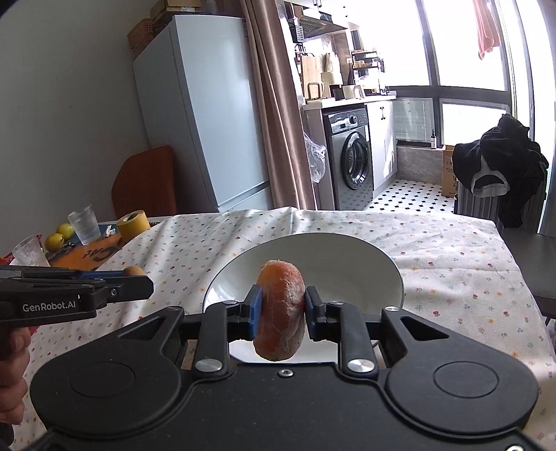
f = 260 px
How far is point column 471, row 70 from where the picture was taken?
A. 62.7 inches B. 31.2 inches
A.
What's the distance between the white bowl at column 348, row 257 and the peeled orange fruit at column 280, row 312?
A. 8.0 inches B. 5.5 inches
A.
Depth reading at the peeled orange fruit at column 280, row 312?
A. 8.3 inches B. 4.7 inches
B.
am i right that point column 487, row 343 is further from camera than the white bowl at column 348, row 257
A. No B. Yes
A.
